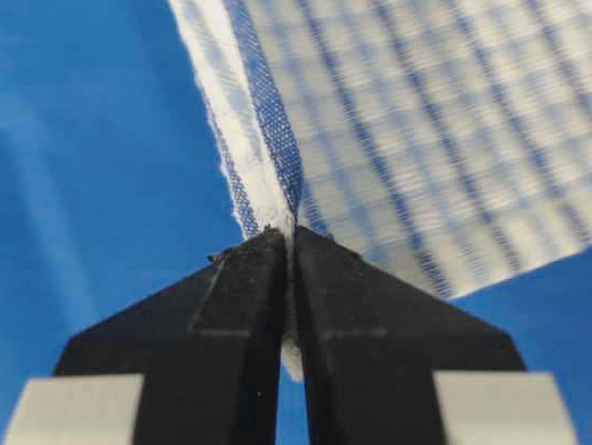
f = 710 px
**Question:** How far does the striped towel seen at x=445, y=109 lie from the point of view of this shot? (Unit: centimetres)
**Answer:** 24.2 cm

**Question:** Checking: how far is the spot at x=441, y=173 from my camera right now? (Unit: centimetres)
**Answer:** 23.9 cm

**Question:** Camera distance of the spot at x=329, y=14? (Unit: centimetres)
**Answer:** 25.1 cm

**Question:** Camera distance of the spot at x=541, y=115? (Unit: centimetres)
**Answer:** 23.7 cm

**Question:** What distance separates the striped towel seen at x=445, y=109 from the spot at x=329, y=14? (Unit: centimetres)
**Answer:** 5.3 cm

**Question:** The spot at x=564, y=374 from the spot at x=441, y=173, distance? (Unit: centimetres)
**Answer:** 7.5 cm

